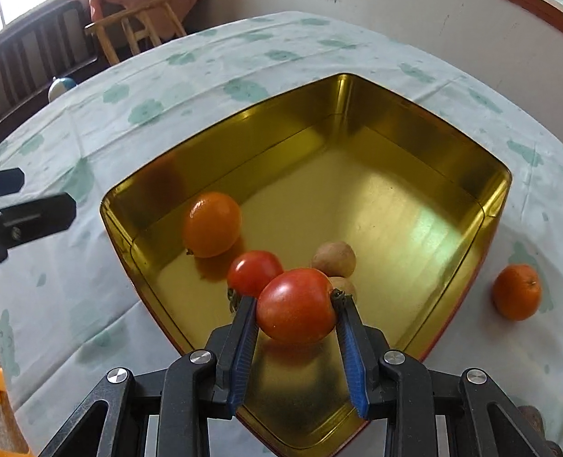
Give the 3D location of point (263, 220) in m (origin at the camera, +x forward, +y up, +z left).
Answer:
(0.192, 0.006, 0.012)

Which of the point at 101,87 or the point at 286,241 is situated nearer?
the point at 286,241

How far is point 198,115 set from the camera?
26.9cm

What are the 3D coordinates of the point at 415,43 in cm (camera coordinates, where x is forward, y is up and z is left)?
(78.4, 68.6, -48.2)

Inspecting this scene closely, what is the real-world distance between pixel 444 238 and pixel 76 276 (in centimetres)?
27.2

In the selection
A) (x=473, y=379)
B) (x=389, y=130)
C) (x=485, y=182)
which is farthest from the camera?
(x=389, y=130)

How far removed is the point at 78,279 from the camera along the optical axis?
0.162m

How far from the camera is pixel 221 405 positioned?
0.066 metres

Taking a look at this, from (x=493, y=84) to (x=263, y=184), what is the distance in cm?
93.3

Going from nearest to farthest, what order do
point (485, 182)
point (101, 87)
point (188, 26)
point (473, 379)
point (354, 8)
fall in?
point (473, 379) → point (485, 182) → point (101, 87) → point (354, 8) → point (188, 26)

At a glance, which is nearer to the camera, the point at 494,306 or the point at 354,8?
the point at 494,306

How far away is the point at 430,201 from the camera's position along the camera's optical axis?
0.202 metres

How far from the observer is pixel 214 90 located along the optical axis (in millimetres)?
300

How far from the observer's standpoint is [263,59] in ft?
1.169

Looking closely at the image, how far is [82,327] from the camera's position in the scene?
0.469 ft

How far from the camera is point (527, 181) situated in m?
0.225

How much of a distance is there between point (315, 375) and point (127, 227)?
0.484ft

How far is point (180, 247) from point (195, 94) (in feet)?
0.683

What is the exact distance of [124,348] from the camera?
0.456 ft

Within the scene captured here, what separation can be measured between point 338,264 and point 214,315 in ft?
0.250

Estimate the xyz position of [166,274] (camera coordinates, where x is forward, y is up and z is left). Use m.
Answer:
(0.168, -0.029, 0.074)

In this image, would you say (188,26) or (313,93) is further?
(188,26)

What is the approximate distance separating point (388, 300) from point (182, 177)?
15.5 cm
